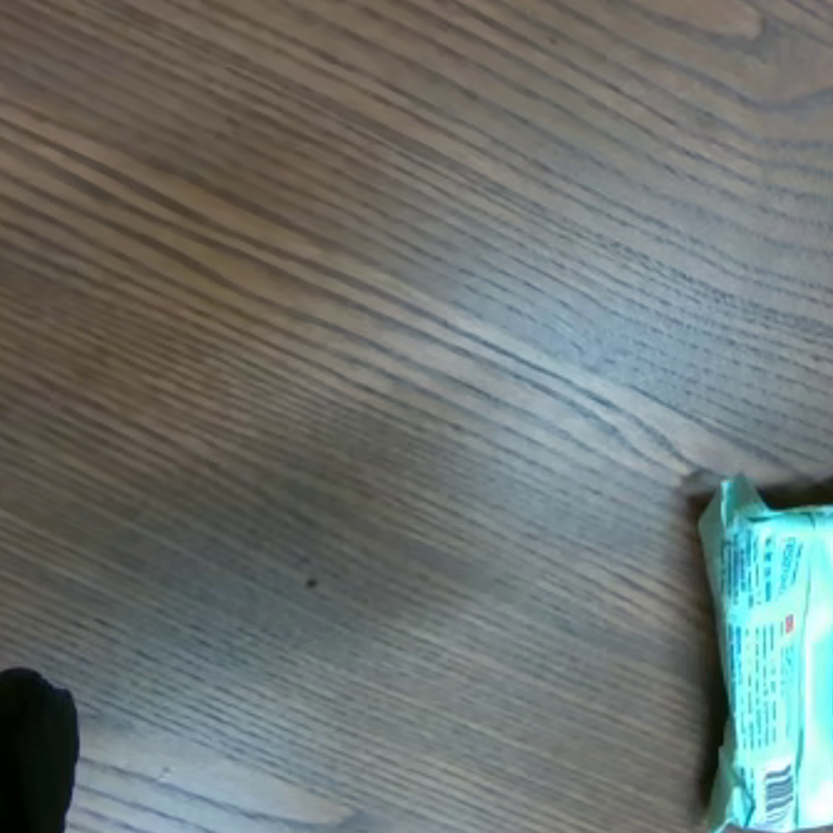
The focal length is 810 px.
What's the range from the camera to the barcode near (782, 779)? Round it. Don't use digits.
twenty-five centimetres
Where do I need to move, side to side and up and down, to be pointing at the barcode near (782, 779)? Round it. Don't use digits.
right by ten centimetres; down by thirteen centimetres
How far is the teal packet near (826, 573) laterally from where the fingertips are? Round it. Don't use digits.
right by eleven centimetres
